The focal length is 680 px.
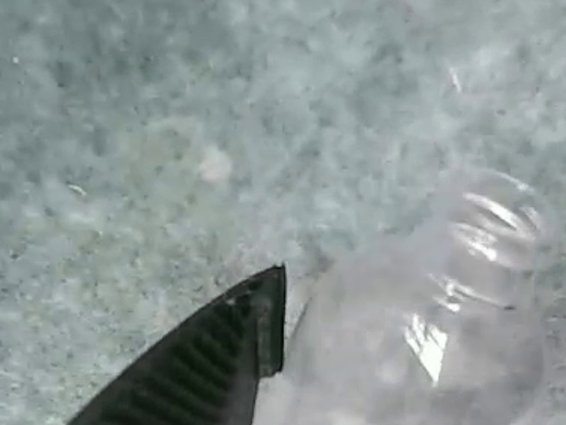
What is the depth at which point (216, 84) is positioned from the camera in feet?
0.399

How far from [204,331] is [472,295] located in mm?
57

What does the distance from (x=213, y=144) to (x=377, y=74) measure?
0.033 m

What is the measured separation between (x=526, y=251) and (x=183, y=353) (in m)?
0.069

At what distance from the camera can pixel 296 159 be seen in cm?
12.8

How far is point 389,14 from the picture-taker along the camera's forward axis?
11.1 cm

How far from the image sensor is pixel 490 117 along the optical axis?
0.390 ft

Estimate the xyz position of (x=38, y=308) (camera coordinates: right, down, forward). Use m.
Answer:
(-0.053, 0.021, 0.154)

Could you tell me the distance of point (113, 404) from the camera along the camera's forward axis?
97 millimetres

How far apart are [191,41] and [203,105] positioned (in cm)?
1.2

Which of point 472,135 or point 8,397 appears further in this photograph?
point 8,397

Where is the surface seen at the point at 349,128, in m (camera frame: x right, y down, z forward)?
(0.012, -0.015, 0.123)

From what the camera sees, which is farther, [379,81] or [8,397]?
[8,397]

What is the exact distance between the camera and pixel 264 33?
115mm

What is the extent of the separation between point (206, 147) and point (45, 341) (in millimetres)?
64

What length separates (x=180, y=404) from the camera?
0.100m

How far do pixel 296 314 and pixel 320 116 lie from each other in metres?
0.042

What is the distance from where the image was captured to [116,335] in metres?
0.156

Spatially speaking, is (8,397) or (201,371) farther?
(8,397)

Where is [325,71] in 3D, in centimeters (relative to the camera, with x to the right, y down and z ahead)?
(0.7, -2.5, 11.8)

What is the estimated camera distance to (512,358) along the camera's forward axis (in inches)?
5.78
